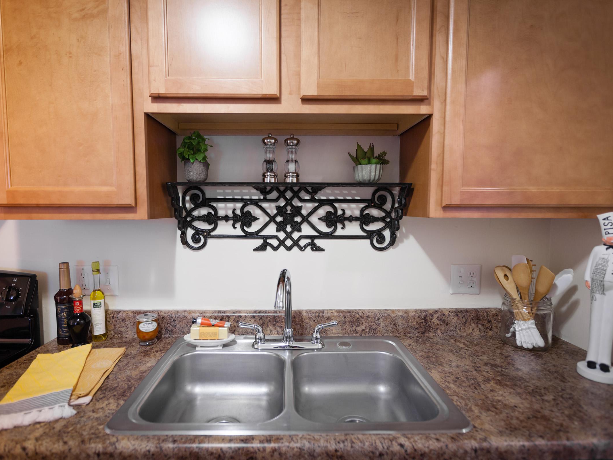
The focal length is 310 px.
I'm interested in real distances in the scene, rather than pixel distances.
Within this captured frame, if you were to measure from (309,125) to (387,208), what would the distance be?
45 cm

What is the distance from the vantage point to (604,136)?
97cm

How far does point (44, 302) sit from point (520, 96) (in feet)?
6.14

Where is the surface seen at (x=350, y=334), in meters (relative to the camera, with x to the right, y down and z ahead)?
(0.18, 0.42, 1.28)

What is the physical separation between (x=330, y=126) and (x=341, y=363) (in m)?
0.88

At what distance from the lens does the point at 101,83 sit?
90 cm

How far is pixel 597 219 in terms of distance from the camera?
3.68 feet

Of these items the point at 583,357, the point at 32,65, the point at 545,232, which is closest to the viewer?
the point at 32,65

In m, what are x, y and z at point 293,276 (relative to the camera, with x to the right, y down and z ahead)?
(-0.06, 0.19, 1.29)

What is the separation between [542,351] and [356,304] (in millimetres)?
657

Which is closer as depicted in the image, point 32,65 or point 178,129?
point 32,65

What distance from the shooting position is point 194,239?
125cm

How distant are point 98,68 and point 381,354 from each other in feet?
4.29

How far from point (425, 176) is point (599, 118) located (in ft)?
1.68

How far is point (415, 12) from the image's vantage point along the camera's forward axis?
926 millimetres

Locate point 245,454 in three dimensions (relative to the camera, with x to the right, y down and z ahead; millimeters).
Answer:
(-136, 497, 687)

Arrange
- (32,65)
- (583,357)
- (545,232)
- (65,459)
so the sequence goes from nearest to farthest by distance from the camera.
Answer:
(65,459), (32,65), (583,357), (545,232)

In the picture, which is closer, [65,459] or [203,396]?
[65,459]

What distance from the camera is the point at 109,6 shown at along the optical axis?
88 centimetres

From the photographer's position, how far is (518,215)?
1.01 m

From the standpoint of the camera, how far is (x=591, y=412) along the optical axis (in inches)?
31.9

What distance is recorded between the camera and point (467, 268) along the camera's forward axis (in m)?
1.33
